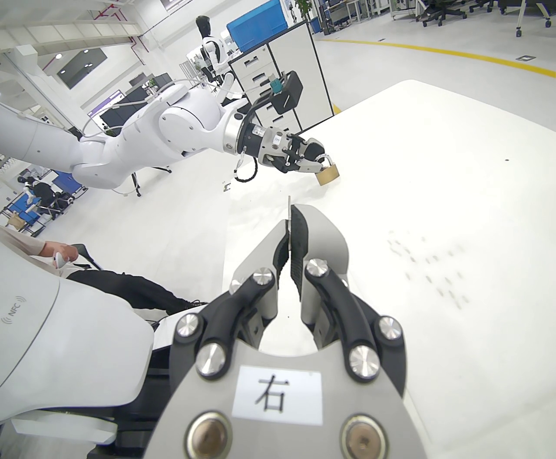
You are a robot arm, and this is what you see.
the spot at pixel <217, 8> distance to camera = 4.3 m.
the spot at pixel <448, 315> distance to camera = 0.2 m.
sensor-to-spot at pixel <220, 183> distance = 2.4 m.
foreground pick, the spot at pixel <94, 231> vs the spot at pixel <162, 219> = The spot at pixel <162, 219>.
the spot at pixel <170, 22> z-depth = 4.4 m.
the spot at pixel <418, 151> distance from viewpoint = 0.4 m.
